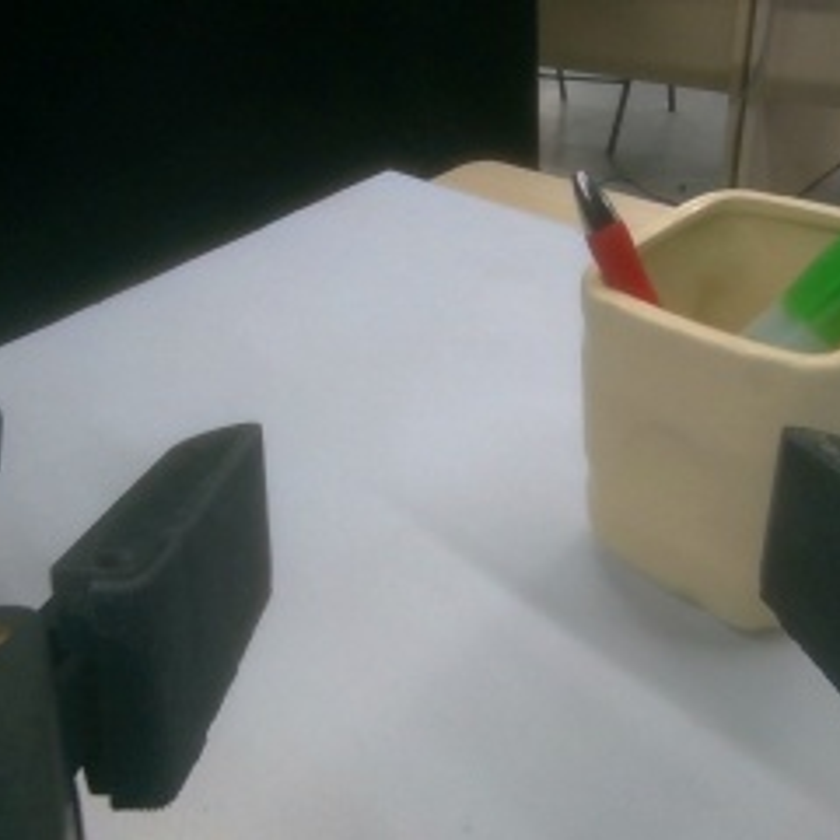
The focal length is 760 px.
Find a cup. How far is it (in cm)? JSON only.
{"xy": [698, 393], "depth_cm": 19.8}
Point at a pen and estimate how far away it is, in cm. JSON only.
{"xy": [614, 253], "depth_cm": 20.7}
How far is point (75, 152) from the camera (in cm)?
81.1
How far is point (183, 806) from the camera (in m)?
0.226
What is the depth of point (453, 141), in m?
1.222
